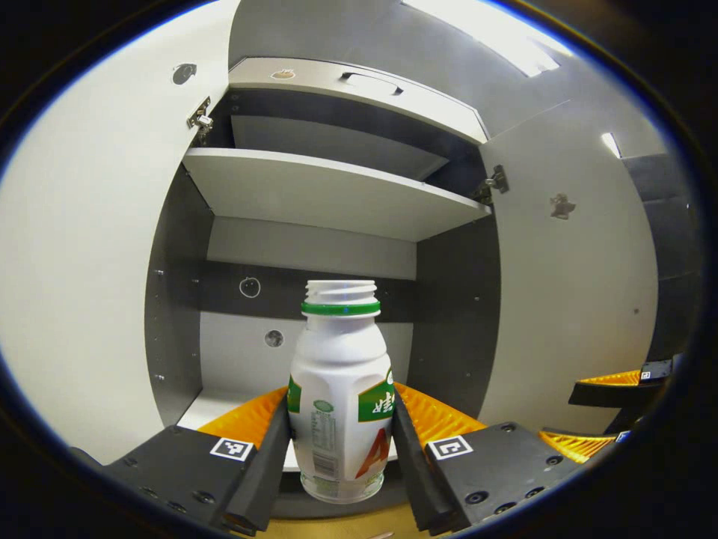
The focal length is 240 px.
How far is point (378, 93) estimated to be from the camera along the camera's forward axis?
30.5cm

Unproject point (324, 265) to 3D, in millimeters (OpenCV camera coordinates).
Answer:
(-74, -10, 504)

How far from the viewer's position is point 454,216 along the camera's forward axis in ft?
1.33

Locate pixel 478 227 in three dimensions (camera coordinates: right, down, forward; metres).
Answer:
(0.222, -0.087, 0.399)

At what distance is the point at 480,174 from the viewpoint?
1.241 feet

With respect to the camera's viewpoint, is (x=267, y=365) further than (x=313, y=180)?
Yes

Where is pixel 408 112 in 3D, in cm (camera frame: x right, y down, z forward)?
(9.2, -30.6, 32.4)

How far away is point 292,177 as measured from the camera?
0.30 m

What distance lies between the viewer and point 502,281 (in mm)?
330

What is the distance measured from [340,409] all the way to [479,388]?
35.8 cm

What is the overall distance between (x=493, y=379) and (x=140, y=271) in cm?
48.6

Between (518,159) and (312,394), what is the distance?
17.20 inches

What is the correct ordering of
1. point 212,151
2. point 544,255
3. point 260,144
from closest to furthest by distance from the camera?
1. point 212,151
2. point 544,255
3. point 260,144

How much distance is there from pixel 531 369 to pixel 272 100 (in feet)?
2.00

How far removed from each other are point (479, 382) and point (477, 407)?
0.175 ft

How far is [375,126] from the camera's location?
0.37 meters

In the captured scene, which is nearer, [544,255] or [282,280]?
[544,255]

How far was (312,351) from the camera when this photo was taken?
0.328 ft

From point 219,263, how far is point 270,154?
28.2 cm

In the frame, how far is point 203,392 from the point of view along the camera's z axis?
36.6 cm

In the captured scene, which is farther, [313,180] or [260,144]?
[260,144]

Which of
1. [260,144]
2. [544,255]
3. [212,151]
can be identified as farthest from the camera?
[260,144]

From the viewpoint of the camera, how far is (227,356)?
411 mm
